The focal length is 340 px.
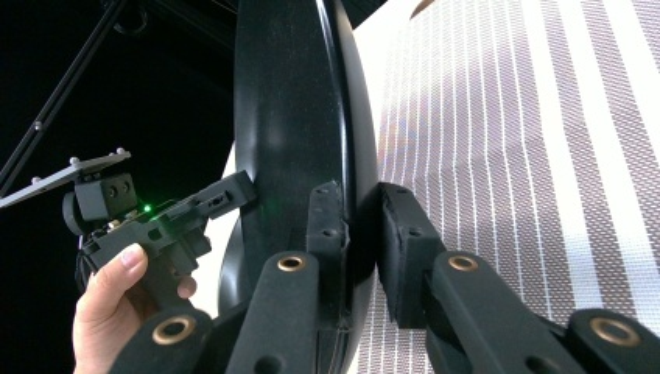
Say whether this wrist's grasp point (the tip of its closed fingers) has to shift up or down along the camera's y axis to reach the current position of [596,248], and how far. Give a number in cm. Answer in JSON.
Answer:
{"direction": "down", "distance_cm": 2.5}

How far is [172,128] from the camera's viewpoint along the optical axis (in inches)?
56.76

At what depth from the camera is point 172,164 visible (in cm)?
141.1

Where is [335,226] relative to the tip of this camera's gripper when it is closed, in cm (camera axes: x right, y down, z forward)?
(-0.7, 0.3, -3.2)

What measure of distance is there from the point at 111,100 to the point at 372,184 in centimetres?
151.3

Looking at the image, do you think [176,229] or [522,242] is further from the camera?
[176,229]

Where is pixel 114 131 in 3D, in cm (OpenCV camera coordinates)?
(-82.0, -20.9, 128.3)

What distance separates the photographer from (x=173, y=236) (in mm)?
236

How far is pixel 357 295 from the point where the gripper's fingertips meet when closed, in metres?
0.033

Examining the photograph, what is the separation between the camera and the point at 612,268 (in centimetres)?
16.2

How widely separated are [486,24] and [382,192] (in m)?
0.267

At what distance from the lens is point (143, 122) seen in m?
1.366

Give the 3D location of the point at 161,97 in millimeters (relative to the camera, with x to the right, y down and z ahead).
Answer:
(-717, -380, 1436)

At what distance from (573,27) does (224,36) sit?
1628 mm

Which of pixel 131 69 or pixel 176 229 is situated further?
pixel 131 69

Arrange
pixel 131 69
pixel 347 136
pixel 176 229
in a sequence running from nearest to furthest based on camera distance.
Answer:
pixel 347 136, pixel 176 229, pixel 131 69

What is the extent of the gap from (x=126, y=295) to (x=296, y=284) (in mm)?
261

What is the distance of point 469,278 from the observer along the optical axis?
0.065m

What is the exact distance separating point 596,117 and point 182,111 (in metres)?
1.549

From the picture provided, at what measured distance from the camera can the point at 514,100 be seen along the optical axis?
0.788ft

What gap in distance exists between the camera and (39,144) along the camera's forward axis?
43.86 inches

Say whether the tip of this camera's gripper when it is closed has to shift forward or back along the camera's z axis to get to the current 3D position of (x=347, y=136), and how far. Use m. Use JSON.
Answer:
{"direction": "back", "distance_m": 0.025}

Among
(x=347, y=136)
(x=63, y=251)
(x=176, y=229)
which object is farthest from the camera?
(x=63, y=251)

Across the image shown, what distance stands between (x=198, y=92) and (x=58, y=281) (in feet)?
3.013

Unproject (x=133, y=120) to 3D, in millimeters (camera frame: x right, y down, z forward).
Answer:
(-781, -262, 1339)

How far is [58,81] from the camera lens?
119.0 centimetres
